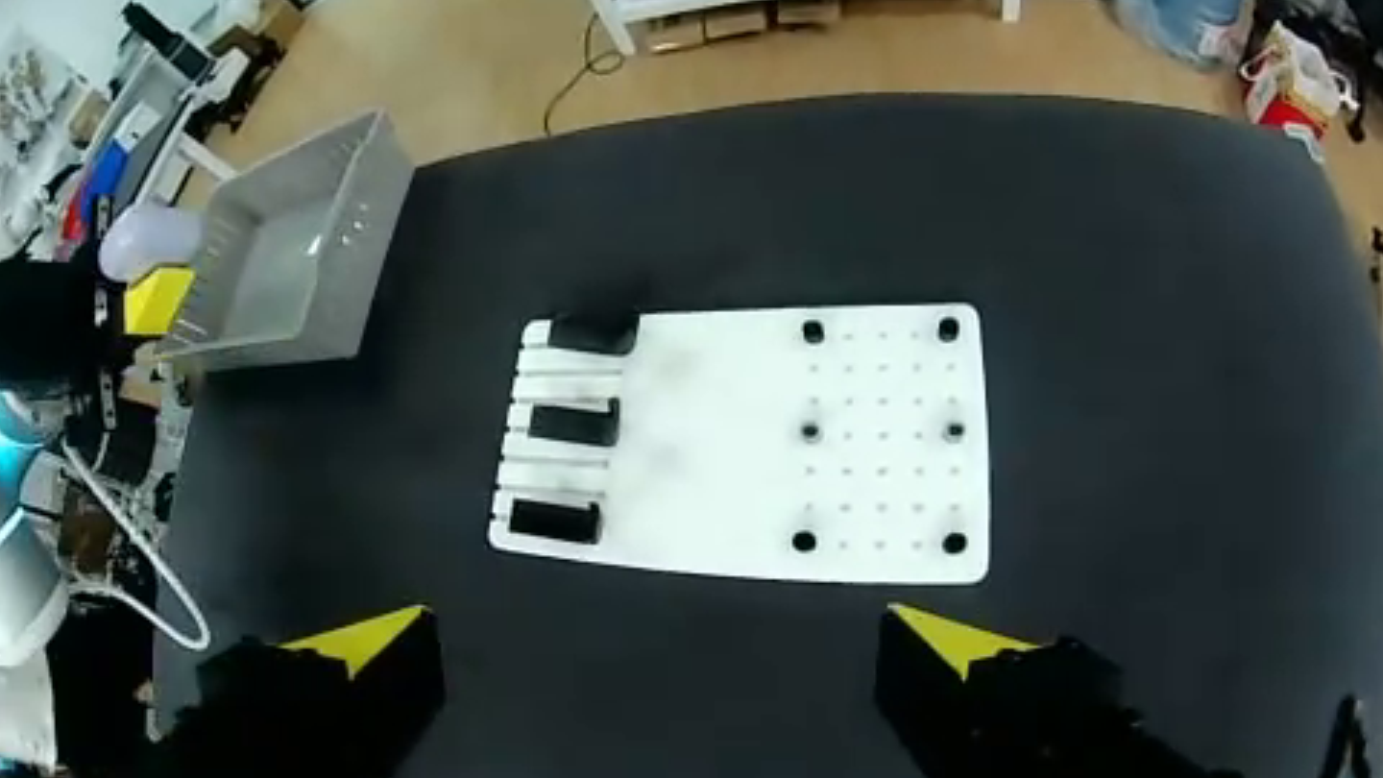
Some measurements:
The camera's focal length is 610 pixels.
Is the board at x=759, y=439 wider than a width of 7.9 centimetres? Answer in JSON.
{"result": true}
Relative to where the box at x=298, y=237 is, is the board at x=759, y=439 farther from the lens or closer to it? Answer in JSON.
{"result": "closer"}
Which way along the image's horizontal axis does the board at x=759, y=439 need to go to meet the box at x=298, y=237? Reply with left or right. Answer in JSON.
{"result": "left"}
Is the box at x=298, y=237 down or up from the board at x=759, y=439, going by the image? Answer in JSON.
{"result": "up"}
